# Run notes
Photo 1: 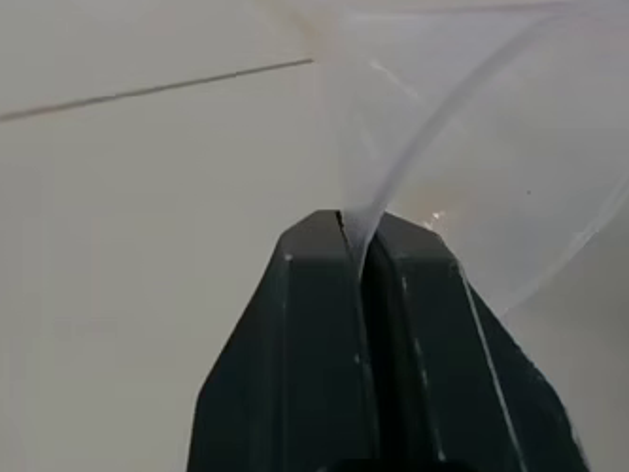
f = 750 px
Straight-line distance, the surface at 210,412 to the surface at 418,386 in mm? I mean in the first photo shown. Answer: From the surface at 210,412 to the surface at 418,386 it is 18 mm.
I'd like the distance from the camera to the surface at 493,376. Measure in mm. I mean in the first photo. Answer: The surface at 493,376 has a depth from the camera of 65 mm.
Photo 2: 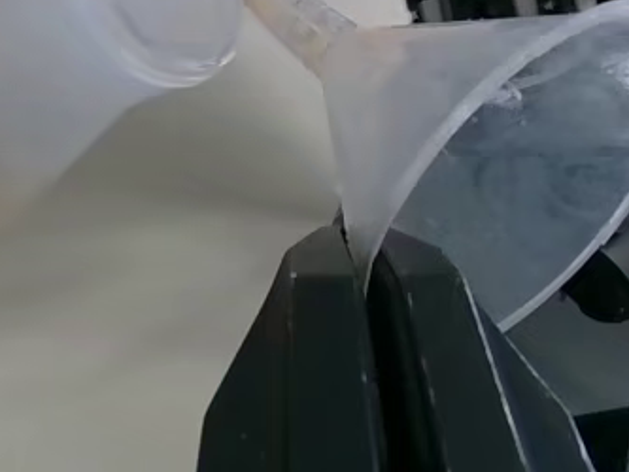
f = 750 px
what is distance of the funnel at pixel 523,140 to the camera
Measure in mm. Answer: In this image, the depth of the funnel at pixel 523,140 is roughly 131 mm.
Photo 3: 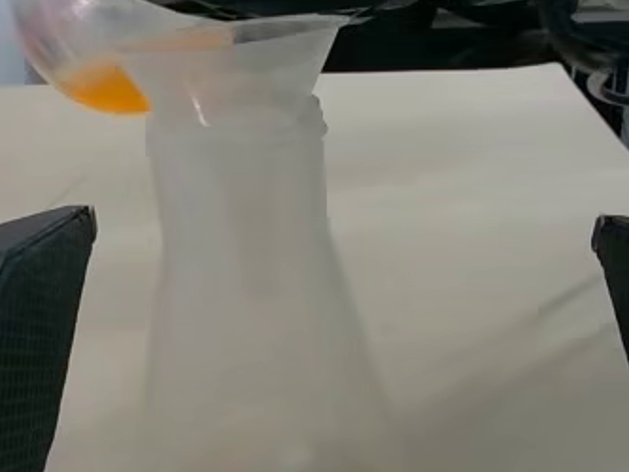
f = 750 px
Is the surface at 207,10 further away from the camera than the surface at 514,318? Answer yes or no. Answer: No.
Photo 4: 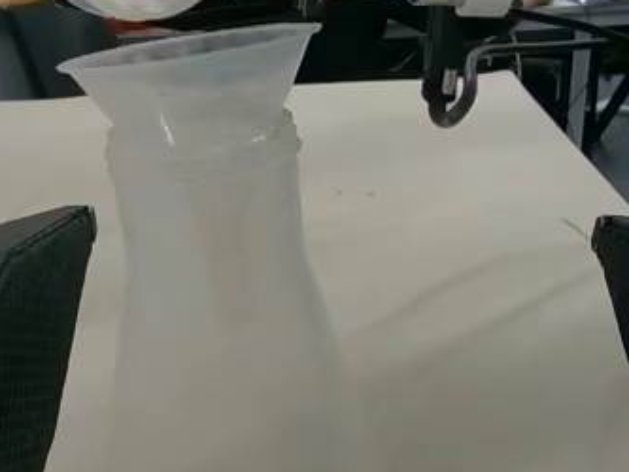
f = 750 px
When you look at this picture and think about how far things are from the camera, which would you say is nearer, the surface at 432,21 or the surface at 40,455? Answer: When the surface at 432,21 and the surface at 40,455 are compared by distance to the camera, the closer is the surface at 40,455.
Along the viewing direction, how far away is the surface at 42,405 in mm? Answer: Looking through the camera, the surface at 42,405 is about 81 mm away.
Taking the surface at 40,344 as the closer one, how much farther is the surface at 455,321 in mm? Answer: The difference in camera distance, the surface at 455,321 minus the surface at 40,344, is 264 mm.
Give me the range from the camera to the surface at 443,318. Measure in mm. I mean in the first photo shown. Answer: The z-distance from the camera to the surface at 443,318 is 69 mm.
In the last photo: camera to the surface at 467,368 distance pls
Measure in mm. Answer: The surface at 467,368 sits 307 mm from the camera.
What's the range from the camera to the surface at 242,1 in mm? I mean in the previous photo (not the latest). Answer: From where the picture was taken, the surface at 242,1 is about 194 mm away.
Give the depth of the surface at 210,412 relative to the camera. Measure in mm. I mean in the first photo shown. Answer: The distance between the lens and the surface at 210,412 is 64 mm.
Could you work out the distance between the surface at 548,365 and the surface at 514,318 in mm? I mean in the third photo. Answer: A string stretched from the surface at 548,365 to the surface at 514,318 would measure 36 mm.
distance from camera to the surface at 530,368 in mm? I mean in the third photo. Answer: From the lens, the surface at 530,368 is about 298 mm away.
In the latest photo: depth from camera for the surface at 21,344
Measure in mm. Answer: From where the picture was taken, the surface at 21,344 is about 73 mm away.
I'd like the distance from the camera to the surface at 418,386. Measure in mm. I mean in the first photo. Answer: The distance between the camera and the surface at 418,386 comes out to 63 mm.
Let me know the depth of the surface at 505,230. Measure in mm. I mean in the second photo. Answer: From the look of it, the surface at 505,230 is 134 mm from the camera.
